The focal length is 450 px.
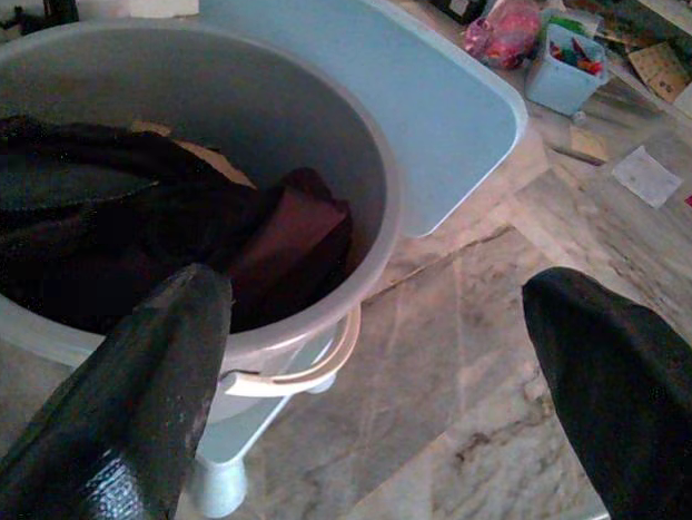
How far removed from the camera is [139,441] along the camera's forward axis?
6.0 centimetres

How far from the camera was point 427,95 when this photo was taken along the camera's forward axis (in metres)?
0.403

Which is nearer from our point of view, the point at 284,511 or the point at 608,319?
the point at 608,319

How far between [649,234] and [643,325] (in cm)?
143.5

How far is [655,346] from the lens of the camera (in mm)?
66

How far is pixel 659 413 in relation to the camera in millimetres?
63

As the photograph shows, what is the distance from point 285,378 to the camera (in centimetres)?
28.0

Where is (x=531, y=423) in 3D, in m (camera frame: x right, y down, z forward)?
(0.360, 0.318, 0.875)

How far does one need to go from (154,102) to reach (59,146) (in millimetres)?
173

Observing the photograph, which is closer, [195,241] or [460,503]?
[195,241]

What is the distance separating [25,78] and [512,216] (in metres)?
1.065

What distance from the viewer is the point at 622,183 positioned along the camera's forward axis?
4.472 ft

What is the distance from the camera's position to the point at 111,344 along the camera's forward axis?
0.222 ft

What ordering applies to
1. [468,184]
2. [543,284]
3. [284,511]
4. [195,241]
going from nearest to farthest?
1. [543,284]
2. [195,241]
3. [468,184]
4. [284,511]

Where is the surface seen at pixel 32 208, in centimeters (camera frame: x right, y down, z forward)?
(-18.0, -2.9, 25.6)

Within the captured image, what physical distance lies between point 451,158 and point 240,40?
224 mm

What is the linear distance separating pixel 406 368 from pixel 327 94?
23.77 inches

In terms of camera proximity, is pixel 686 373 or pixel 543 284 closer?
pixel 686 373

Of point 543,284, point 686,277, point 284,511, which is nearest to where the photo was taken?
point 543,284

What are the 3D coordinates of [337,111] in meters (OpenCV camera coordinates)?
(-0.008, -0.134, 0.405)

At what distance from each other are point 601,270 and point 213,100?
1055 mm

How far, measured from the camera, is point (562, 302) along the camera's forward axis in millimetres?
84

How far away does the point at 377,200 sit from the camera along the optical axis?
35.0 centimetres
